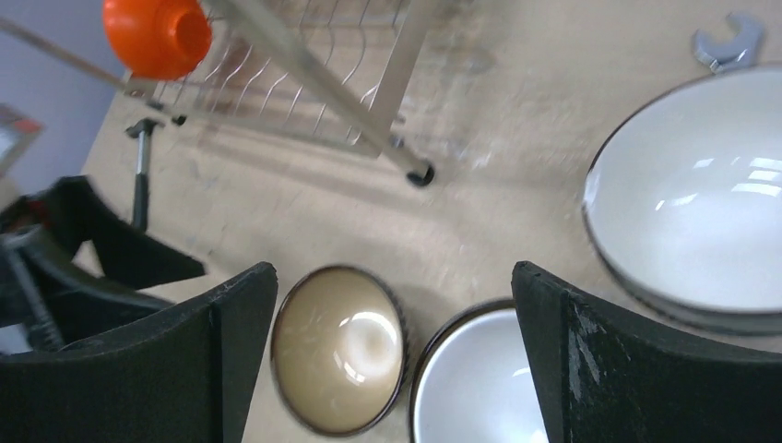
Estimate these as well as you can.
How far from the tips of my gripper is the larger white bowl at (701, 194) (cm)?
14.5 centimetres

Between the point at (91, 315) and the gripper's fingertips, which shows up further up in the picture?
the gripper's fingertips

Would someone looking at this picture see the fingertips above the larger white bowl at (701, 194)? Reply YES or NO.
NO

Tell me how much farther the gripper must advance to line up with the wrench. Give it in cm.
16.1 centimetres

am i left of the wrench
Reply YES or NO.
YES

